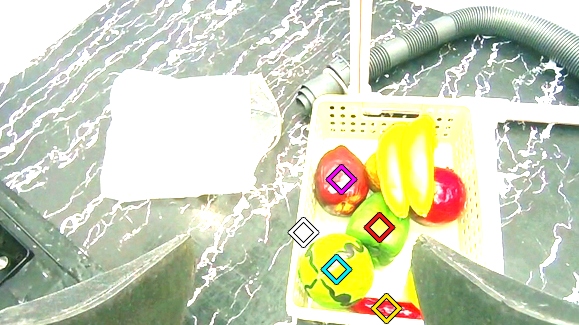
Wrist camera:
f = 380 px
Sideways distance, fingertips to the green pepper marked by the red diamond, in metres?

right by 0.092 m

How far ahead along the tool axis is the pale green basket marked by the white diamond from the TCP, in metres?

~0.169 m

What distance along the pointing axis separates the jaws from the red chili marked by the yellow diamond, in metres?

~0.091 m

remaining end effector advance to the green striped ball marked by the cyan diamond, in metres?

~0.101 m

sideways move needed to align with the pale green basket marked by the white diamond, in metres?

right by 0.006 m

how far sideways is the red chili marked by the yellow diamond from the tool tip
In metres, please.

right by 0.099 m

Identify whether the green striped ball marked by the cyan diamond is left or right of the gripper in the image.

right

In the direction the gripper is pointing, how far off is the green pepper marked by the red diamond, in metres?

~0.163 m

